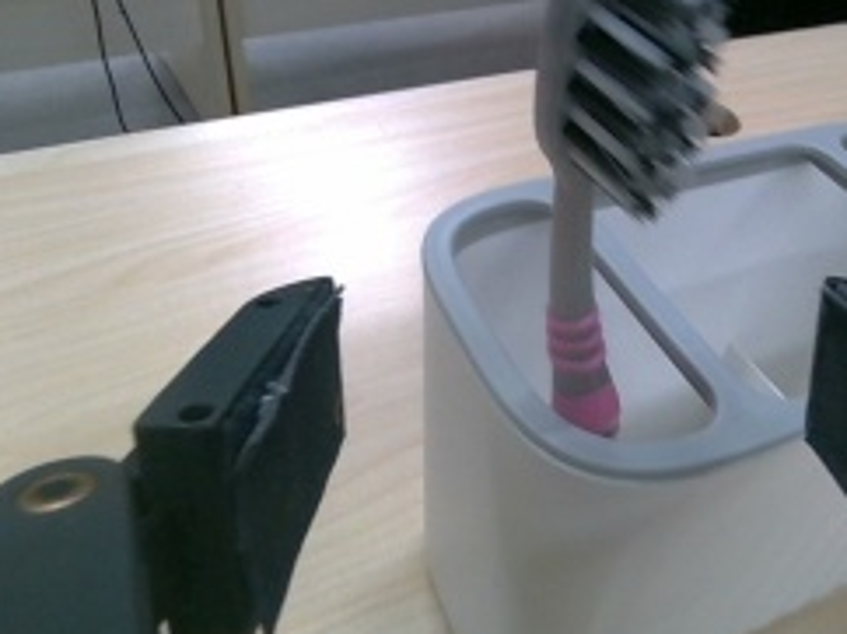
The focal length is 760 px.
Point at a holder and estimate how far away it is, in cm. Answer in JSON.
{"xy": [631, 548], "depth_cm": 12.9}
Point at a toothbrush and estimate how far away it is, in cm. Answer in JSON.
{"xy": [635, 12], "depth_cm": 6.0}
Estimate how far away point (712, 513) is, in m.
0.129
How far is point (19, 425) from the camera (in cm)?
23.9
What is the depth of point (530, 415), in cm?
11.8
